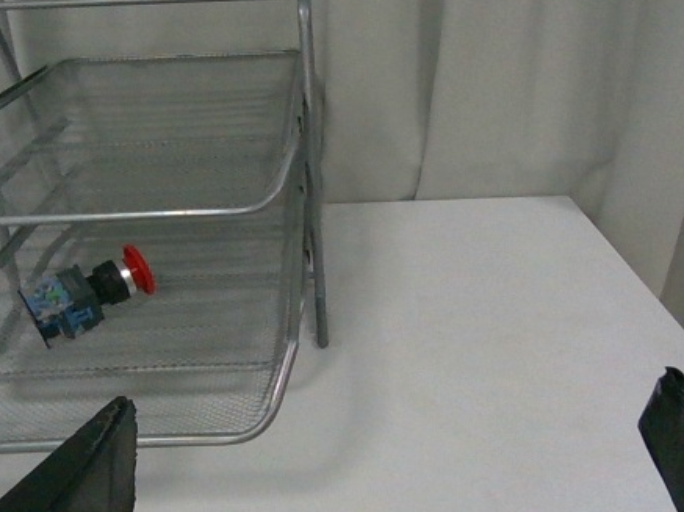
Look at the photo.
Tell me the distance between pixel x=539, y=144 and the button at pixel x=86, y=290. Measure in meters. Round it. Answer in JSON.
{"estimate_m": 0.54}
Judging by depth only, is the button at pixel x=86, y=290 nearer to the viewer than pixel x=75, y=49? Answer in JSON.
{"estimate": true}
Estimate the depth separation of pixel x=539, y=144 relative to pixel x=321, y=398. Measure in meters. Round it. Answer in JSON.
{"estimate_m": 0.26}
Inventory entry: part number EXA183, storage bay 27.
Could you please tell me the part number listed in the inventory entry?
Part number EXA183.
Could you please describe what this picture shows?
A metal mesh rack with two visible trays stands on a white surface in front of pale curtains, with a red-capped push button lying in the lower tray and dark gripper fingers at the photo's edges.
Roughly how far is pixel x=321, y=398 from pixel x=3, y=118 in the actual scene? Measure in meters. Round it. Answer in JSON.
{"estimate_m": 0.36}
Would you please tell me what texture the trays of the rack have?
The trays have a fine metal mesh texture.
